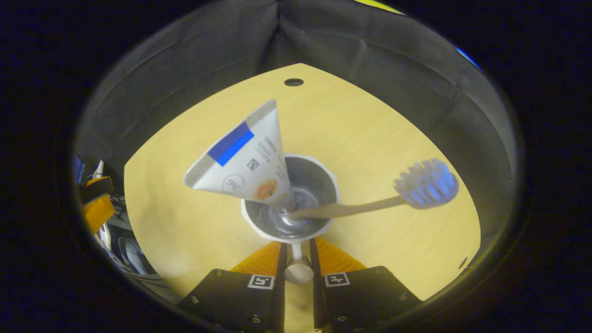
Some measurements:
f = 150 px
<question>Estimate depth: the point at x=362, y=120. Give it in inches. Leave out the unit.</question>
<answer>11.4</answer>
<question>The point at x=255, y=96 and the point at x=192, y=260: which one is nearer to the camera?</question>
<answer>point at x=192, y=260</answer>
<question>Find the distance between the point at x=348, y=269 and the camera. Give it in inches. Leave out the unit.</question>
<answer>2.9</answer>
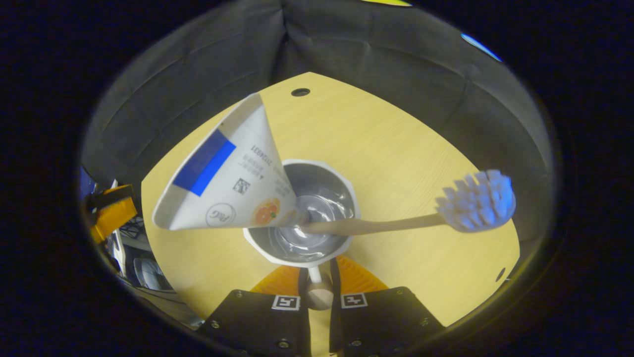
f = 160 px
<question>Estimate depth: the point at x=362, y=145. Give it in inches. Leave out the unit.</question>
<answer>11.4</answer>
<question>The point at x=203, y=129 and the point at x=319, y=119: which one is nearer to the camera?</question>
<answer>point at x=319, y=119</answer>
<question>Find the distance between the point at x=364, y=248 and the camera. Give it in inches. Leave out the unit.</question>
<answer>8.1</answer>
